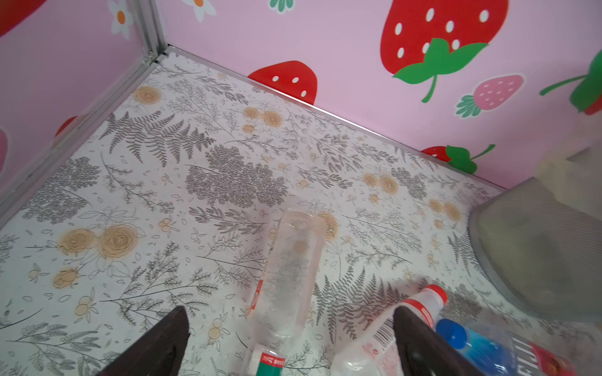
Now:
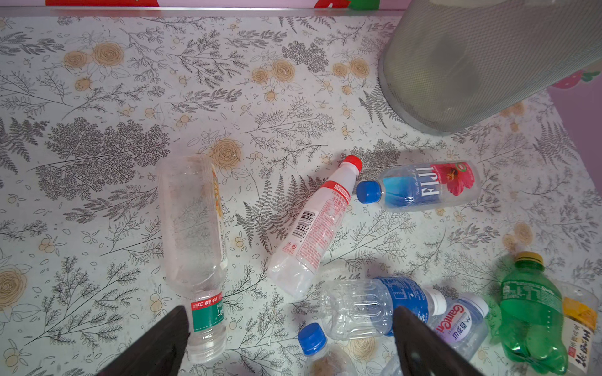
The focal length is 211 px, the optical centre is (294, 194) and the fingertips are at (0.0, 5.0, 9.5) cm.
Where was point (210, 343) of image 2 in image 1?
out of view
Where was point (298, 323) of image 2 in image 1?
out of view
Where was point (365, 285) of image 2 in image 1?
out of view
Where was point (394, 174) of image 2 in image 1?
[484, 330]
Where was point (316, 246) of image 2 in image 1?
[396, 365]
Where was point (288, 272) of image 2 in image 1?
out of view
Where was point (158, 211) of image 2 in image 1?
[256, 244]
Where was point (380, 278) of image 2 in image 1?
out of view
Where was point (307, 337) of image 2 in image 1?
out of view
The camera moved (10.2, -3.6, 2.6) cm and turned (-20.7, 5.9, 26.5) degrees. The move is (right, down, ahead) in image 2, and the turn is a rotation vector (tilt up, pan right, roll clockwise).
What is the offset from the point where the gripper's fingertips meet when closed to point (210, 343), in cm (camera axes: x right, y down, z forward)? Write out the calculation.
Same point in image 1: out of view, so can't triangulate
Estimated depth: about 21.7 cm
Right of the camera: about -8.5 cm
Down from the camera: about 14.3 cm
Offset = (right, down, depth) - fingertips = (-8.5, 14.3, 21.7) - (0.0, 5.0, 9.5) = (-8.5, 9.3, 12.2) cm
Would the fingertips close on that exact spot? no
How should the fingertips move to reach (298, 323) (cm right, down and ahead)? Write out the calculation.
Same point in image 1: out of view, so can't triangulate
Estimated depth: about 27.6 cm
Right of the camera: about 0.7 cm
Down from the camera: about 15.8 cm
Offset = (right, down, depth) - fingertips = (0.7, 15.8, 27.6) - (0.0, 5.0, 9.5) = (0.7, 10.8, 18.1) cm
Would the fingertips close on that exact spot? no
